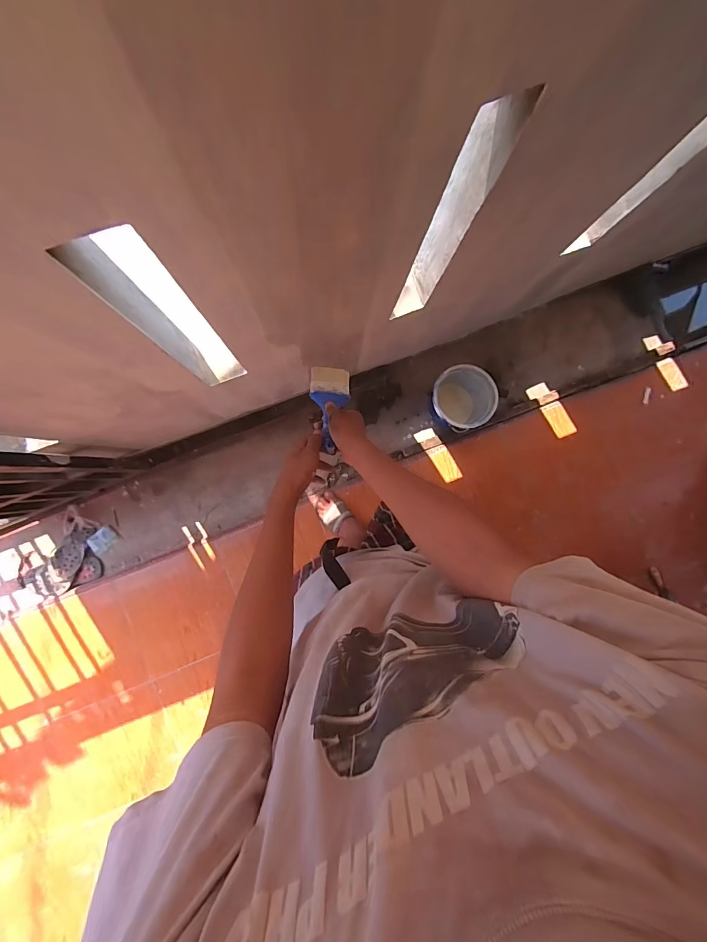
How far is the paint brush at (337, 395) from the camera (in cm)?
71.1
